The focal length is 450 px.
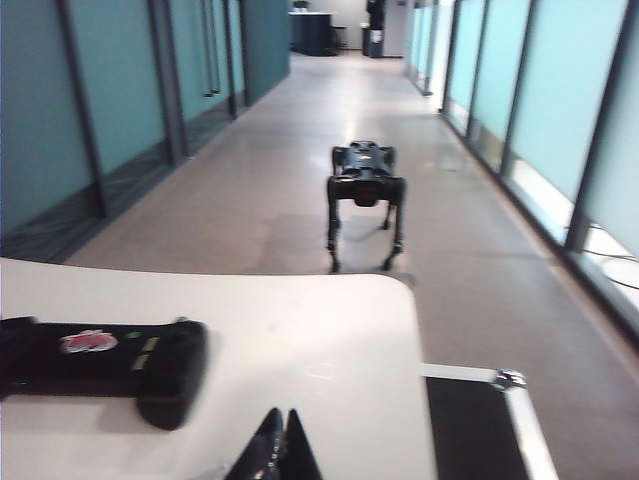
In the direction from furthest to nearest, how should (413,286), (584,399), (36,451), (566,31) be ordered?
(566,31), (413,286), (584,399), (36,451)

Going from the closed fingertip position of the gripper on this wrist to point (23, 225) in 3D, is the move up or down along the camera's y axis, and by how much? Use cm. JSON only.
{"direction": "up", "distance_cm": 8.8}

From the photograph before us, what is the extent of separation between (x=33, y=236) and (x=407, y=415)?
193.4 centimetres

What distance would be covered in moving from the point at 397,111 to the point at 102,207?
3.59 meters

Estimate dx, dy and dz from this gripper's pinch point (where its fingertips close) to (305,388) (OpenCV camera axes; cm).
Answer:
(-1.0, 10.0, 32.1)

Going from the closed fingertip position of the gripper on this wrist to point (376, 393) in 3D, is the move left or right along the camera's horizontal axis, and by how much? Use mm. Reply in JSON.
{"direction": "right", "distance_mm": 56}

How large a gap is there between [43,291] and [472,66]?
12.664 feet

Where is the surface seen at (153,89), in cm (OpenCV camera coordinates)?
(-106.4, -92.1, 282.2)

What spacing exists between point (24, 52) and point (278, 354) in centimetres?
186.1

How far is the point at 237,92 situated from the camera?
179.42 inches

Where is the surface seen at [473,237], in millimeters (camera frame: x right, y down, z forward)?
(744, -5, 2280)

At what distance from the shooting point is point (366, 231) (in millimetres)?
2346

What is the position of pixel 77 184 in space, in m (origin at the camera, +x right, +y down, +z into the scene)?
(-1.147, -0.250, 2.113)

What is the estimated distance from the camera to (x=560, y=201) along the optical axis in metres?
2.32

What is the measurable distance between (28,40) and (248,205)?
1267 mm

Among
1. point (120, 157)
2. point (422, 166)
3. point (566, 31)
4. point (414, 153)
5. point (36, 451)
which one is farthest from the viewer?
point (414, 153)

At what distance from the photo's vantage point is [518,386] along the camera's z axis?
0.68 m

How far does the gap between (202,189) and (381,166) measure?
4.611 feet

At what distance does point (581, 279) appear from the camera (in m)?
1.89

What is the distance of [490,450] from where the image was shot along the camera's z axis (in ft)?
1.89

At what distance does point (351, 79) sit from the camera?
6.48m

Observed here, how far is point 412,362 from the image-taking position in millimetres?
449

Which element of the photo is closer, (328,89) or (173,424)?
(173,424)

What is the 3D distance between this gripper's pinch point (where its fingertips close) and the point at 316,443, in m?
0.30

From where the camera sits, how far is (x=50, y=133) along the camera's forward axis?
1.91m

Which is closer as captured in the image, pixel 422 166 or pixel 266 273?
pixel 266 273

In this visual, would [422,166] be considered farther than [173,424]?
Yes
